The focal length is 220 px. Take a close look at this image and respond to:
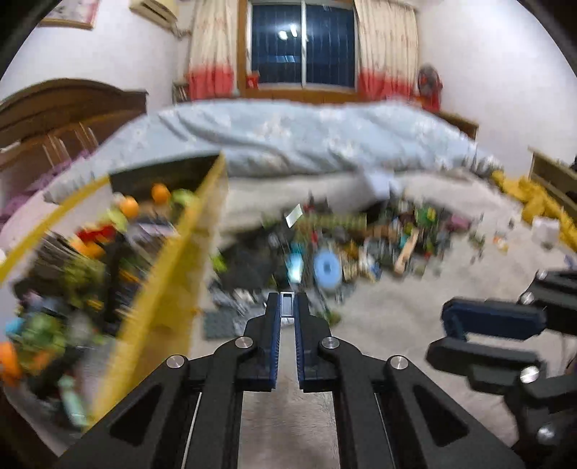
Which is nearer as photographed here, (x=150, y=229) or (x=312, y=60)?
(x=150, y=229)

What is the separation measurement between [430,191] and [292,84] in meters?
2.566

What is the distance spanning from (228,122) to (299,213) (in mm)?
524

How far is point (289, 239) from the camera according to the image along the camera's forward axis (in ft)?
0.833

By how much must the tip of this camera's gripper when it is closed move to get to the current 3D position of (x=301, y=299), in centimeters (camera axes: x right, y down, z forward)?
(0.7, -0.4, -1.5)

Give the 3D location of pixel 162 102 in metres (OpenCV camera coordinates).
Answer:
(-1.338, -1.477, 1.708)

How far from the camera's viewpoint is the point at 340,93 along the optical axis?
2057 mm

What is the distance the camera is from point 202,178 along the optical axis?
0.445 metres

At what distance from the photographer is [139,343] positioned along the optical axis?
7.5cm

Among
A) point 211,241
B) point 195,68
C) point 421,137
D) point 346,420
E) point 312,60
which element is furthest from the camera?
point 312,60

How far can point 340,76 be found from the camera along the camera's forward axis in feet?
7.185

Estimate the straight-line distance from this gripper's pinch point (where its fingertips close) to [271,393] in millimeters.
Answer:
75

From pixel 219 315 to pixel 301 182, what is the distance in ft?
1.255

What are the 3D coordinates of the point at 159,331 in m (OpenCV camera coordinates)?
(-0.072, 0.049, 0.100)

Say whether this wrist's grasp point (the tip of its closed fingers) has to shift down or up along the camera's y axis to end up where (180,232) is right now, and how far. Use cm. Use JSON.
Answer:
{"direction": "up", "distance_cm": 4.2}

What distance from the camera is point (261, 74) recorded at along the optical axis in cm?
214.8

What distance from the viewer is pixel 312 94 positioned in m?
2.032

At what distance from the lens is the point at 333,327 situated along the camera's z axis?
0.182 m

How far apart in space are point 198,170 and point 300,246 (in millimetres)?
323

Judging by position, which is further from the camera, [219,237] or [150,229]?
[219,237]

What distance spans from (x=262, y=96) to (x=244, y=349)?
2.544 metres

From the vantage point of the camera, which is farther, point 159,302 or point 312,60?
point 312,60

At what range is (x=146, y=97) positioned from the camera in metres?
1.413

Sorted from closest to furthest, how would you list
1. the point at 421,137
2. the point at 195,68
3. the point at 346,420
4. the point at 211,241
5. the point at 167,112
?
the point at 346,420 < the point at 211,241 < the point at 421,137 < the point at 167,112 < the point at 195,68

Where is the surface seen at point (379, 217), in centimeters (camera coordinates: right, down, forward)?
(12.8, -3.6, 29.4)

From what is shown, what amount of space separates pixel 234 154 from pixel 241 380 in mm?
535

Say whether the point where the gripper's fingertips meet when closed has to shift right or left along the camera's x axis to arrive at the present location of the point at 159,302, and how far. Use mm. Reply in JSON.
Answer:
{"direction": "left", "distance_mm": 71}
